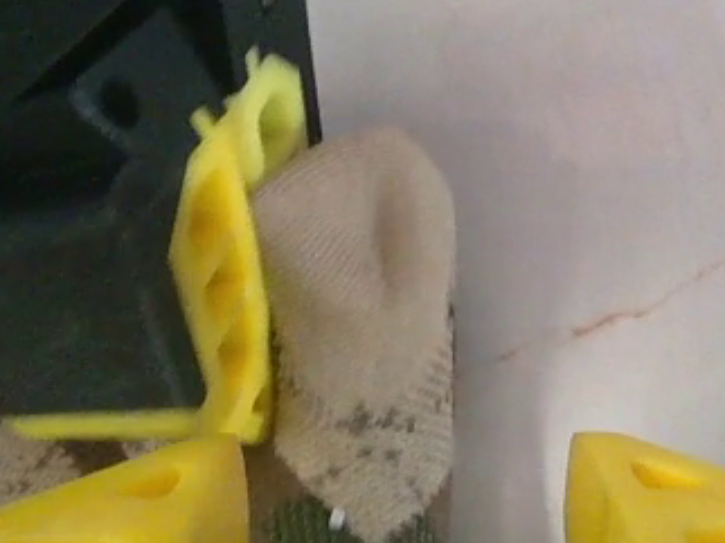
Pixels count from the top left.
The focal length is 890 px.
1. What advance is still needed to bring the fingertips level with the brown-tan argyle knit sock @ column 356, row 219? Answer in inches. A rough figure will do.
2 in.
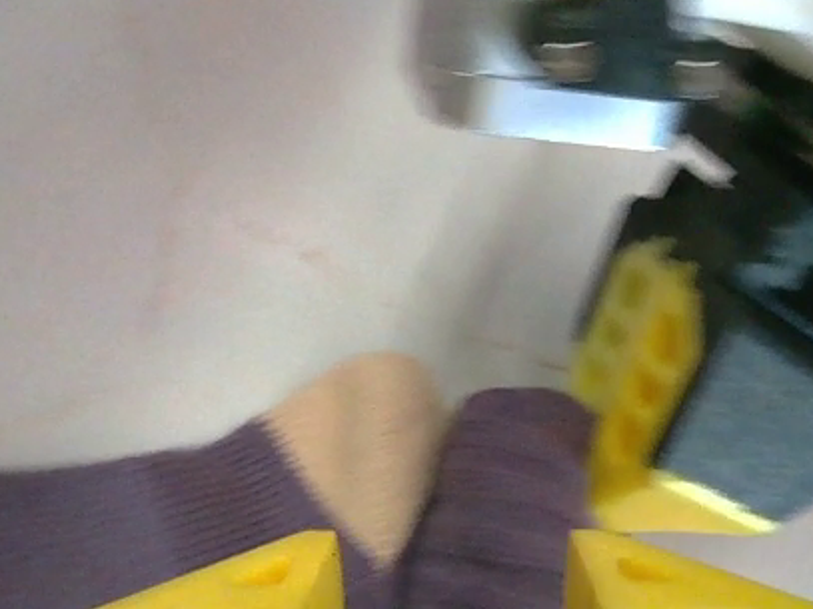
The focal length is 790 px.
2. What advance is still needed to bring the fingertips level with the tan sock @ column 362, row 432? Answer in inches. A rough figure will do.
3 in.
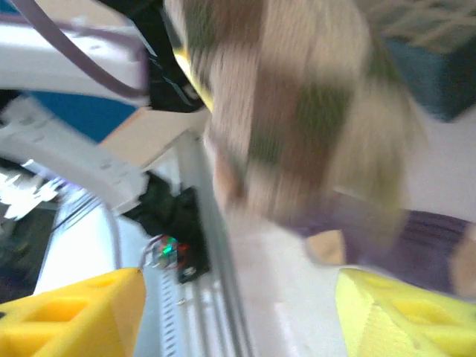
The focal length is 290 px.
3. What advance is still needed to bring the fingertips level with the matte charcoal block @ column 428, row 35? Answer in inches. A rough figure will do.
13 in.
